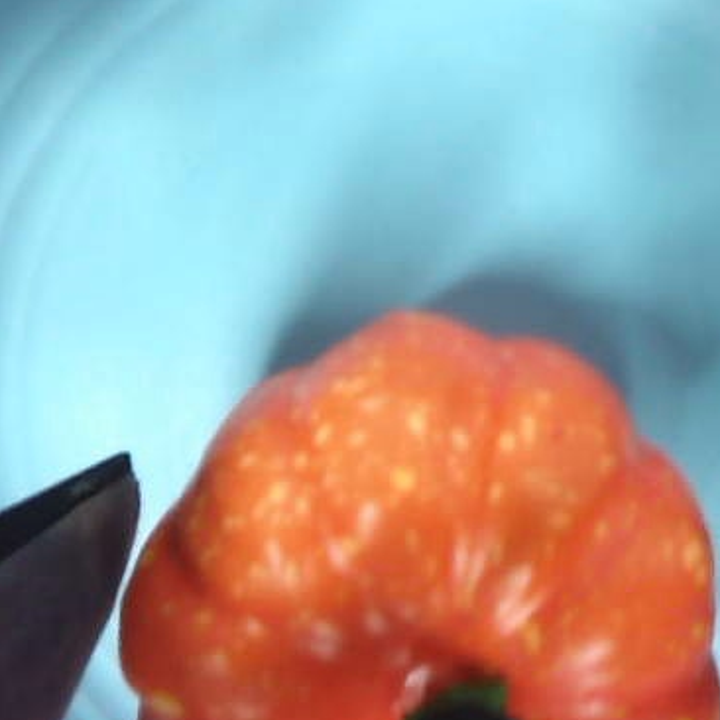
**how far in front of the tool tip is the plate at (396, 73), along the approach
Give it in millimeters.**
Approximately 46 mm.

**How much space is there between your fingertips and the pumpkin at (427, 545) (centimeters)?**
Approximately 3.2 cm.

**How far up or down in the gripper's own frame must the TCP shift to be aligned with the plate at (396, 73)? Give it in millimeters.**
54 mm up.

